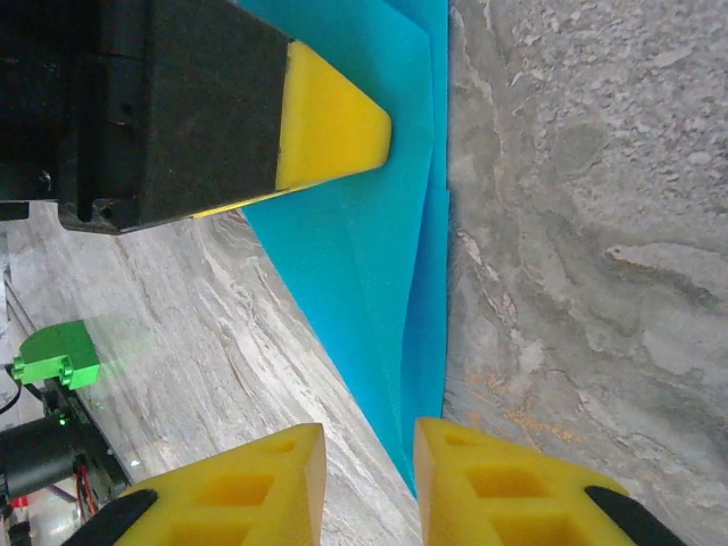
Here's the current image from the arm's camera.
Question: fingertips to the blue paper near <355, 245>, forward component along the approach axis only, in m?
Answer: 0.070 m

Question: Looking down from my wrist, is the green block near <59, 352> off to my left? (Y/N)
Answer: Y

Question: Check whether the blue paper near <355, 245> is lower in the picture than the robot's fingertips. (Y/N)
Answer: N

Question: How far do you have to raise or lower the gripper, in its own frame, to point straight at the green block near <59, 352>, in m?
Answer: 0.138 m down

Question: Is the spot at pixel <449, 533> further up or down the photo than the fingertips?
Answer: down

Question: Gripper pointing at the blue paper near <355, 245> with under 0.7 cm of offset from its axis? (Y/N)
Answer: N

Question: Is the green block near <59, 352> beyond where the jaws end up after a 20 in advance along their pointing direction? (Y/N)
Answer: N

